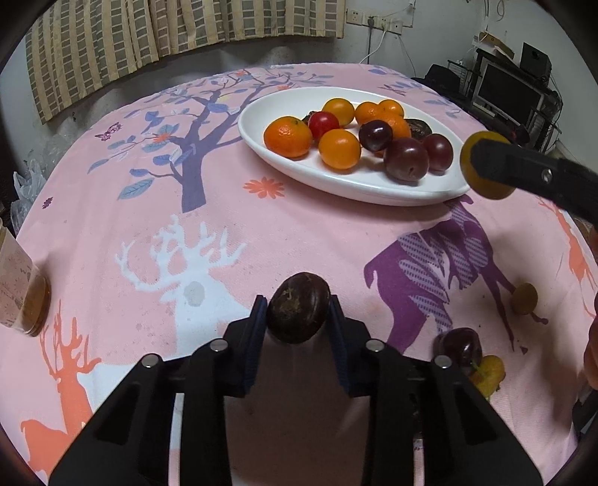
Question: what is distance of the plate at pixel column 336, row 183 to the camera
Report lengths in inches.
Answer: Roughly 5.4 in.

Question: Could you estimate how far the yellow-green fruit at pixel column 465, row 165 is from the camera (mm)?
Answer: Roughly 87 mm.

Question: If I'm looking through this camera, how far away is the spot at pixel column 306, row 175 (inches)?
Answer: Roughly 5.7 in.

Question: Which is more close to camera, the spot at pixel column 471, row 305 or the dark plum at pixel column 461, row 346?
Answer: The dark plum at pixel column 461, row 346.

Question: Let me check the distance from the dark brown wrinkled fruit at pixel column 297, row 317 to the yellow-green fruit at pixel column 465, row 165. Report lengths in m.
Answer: Roughly 0.114 m.

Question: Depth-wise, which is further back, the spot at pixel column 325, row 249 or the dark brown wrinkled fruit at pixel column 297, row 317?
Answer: The spot at pixel column 325, row 249.

